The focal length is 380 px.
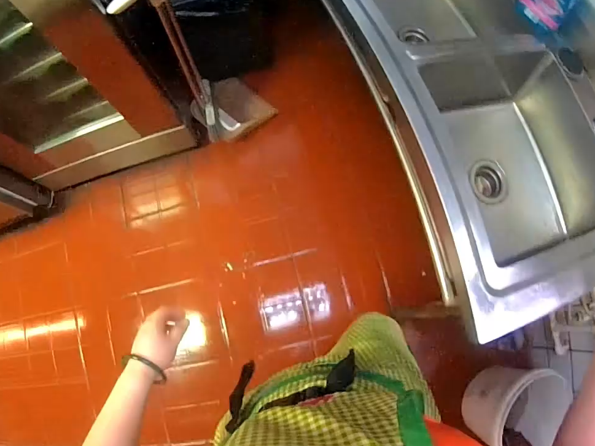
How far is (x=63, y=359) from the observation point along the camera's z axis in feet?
4.085

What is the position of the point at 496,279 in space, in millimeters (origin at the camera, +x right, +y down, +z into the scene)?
(336, 84, 559)

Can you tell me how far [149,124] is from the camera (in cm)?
120.3

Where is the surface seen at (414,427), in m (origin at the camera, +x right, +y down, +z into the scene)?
(0.097, 0.149, 0.247)

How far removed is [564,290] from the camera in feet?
1.859

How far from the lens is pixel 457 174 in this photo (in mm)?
606

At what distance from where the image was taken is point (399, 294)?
126.4cm

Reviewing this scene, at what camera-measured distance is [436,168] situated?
0.601m

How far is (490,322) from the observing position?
21.08 inches

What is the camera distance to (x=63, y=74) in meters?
0.823

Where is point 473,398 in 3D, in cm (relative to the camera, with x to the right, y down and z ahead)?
(64.7, 57.6, 110.7)

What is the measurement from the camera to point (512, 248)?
844 millimetres
